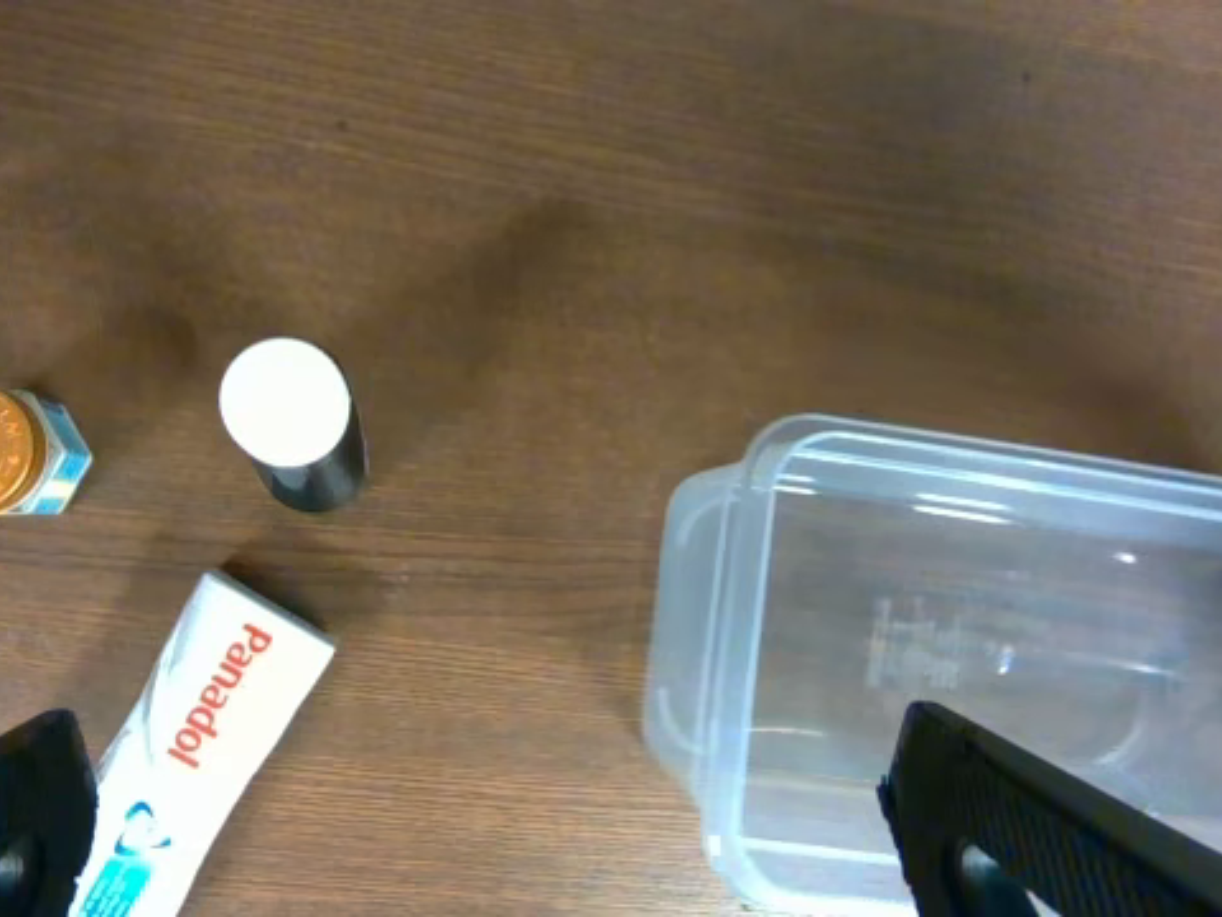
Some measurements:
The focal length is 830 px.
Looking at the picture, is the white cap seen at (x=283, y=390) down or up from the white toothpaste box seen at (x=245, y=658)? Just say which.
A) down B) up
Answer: B)
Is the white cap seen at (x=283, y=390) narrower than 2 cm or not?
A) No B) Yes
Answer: A)
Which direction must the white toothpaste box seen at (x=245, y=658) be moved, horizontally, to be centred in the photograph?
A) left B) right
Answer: B)
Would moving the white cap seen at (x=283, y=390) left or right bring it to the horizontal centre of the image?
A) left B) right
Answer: B)
